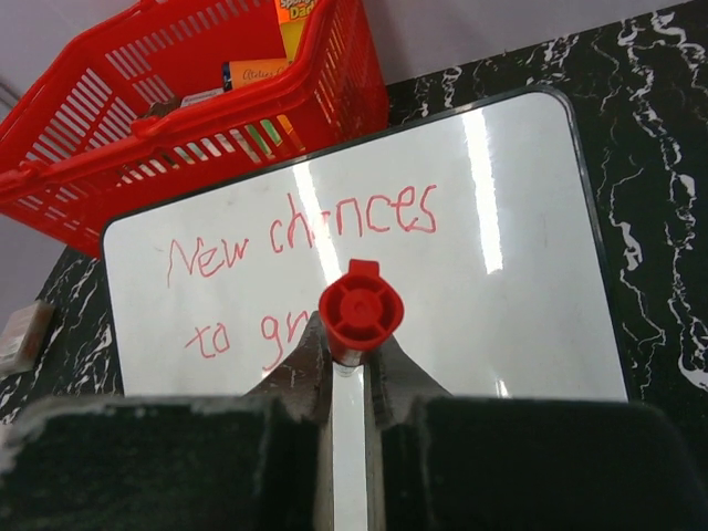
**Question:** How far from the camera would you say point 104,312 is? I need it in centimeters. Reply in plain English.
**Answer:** The range from the camera to point 104,312 is 65.1 cm.

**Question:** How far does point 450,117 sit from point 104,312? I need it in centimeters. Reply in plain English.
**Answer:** Measured point to point, point 104,312 and point 450,117 are 59.8 cm apart.

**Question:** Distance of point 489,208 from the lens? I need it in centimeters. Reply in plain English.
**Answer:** Point 489,208 sits 28.4 cm from the camera.

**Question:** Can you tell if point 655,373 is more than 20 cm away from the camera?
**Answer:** yes

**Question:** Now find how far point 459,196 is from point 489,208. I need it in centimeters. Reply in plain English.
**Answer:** Between point 489,208 and point 459,196, the distance is 2.1 cm.

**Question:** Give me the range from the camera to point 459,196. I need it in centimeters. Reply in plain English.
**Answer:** Point 459,196 is at a depth of 28.8 cm.

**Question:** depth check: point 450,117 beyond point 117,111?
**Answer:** no

